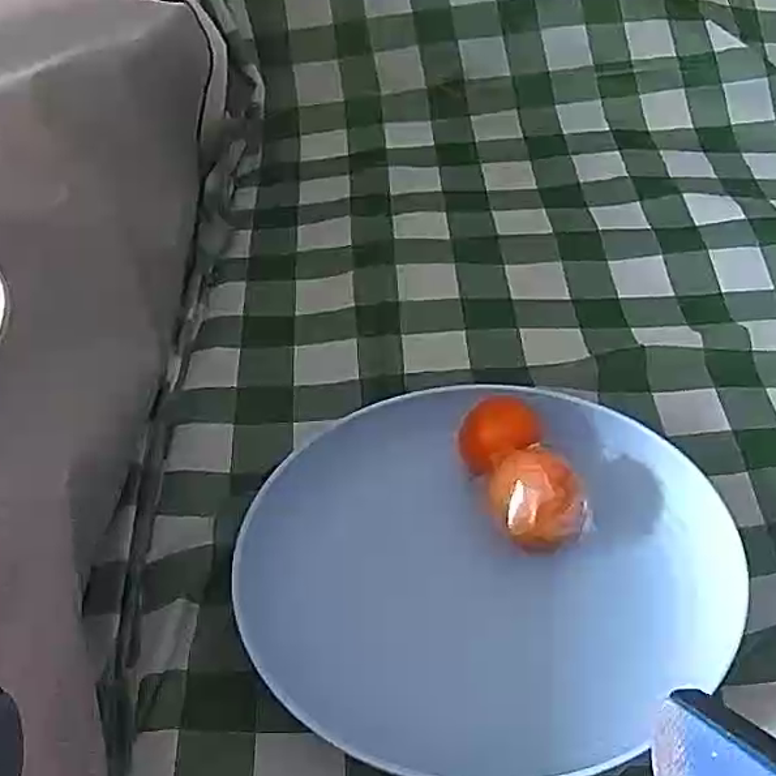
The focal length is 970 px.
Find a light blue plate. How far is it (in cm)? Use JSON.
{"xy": [447, 654], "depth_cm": 35.2}
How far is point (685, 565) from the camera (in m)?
0.362
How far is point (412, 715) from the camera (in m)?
0.331
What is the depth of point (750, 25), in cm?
60.3
